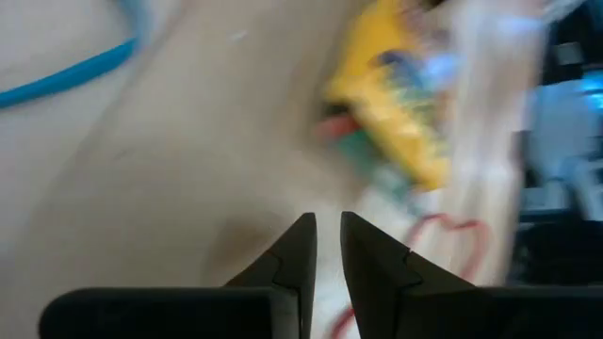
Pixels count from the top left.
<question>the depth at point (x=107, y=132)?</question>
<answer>about 3.1 inches</answer>
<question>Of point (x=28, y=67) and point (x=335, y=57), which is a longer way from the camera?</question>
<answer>point (x=335, y=57)</answer>
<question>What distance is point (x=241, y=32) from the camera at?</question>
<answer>about 4.0 inches</answer>
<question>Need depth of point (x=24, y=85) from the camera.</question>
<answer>about 2.7 inches</answer>
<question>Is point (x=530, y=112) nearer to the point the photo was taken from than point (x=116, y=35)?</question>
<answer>no</answer>
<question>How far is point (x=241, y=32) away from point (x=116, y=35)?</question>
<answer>about 1.5 inches</answer>
